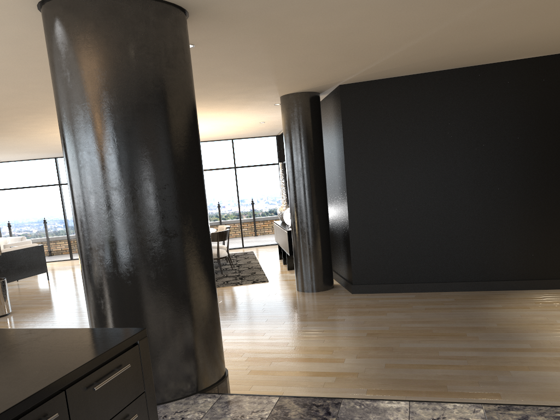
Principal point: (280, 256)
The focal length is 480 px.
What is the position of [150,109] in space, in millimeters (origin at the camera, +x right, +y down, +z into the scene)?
(-792, -894, 2943)

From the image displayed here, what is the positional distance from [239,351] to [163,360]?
161cm

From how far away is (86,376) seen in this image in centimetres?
153

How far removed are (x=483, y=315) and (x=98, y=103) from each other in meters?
4.22

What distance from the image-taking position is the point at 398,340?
4.57 m

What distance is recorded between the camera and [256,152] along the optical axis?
12.0m

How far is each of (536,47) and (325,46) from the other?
96.3 inches

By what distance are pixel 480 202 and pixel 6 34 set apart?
5.15 meters

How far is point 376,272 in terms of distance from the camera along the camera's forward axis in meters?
6.42

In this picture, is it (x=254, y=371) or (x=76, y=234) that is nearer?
(x=76, y=234)

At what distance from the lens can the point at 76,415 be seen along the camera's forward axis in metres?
1.48

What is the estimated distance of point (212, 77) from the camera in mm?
5140

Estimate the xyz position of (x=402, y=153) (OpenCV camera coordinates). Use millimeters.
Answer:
(1546, -1296, 6080)

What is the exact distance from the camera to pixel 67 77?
111 inches

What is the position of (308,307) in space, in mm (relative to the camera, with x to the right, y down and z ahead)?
(360, 643, 6049)

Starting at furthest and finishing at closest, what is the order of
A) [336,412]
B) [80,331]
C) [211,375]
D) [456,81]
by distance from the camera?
[456,81], [211,375], [336,412], [80,331]

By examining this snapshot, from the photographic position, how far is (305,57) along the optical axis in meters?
4.62

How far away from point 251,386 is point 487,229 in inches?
148

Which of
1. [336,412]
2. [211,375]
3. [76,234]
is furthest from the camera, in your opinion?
[211,375]

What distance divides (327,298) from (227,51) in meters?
3.42

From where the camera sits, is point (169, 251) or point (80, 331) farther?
point (169, 251)

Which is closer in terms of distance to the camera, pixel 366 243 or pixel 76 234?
pixel 76 234

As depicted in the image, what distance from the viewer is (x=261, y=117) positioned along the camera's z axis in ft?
28.2
